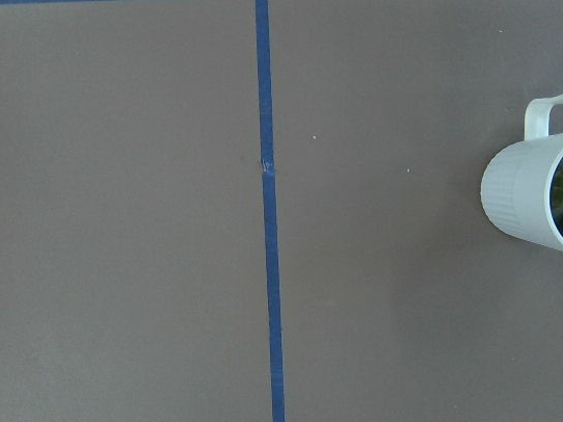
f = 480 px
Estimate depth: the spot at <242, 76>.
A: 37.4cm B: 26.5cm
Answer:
A: 37.4cm
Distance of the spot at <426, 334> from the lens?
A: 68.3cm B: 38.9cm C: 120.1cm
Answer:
B: 38.9cm
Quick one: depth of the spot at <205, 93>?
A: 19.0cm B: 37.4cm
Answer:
B: 37.4cm
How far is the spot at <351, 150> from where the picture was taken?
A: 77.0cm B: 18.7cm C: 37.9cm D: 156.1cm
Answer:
C: 37.9cm
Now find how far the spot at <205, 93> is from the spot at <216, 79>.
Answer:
1.4cm
